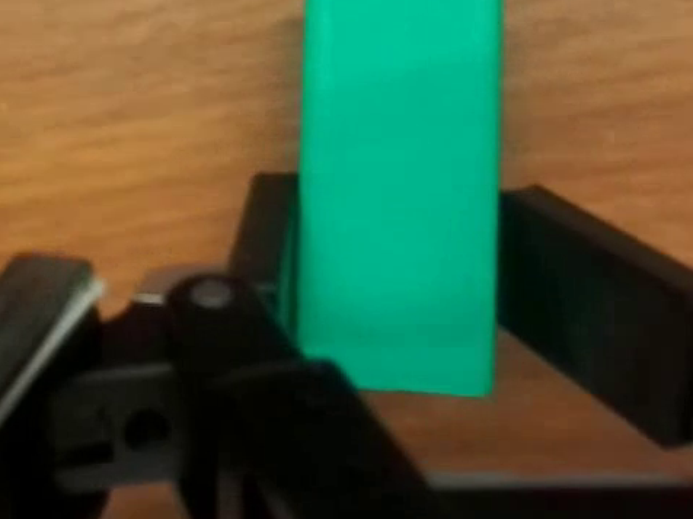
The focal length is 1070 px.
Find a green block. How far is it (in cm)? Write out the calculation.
Location: (402, 37)
Edges: (299, 182), (497, 188)
Size in pixels = √((497 - 299)² + (188 - 182)²) = 198 px
Real size ≈ 3.0 cm
Distance from the camera = focal length × real size / size in pixels = 1070 × 3.0 / 198 = 16.2 cm
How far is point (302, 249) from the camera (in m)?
0.141
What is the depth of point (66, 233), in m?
0.198
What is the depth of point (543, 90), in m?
0.189
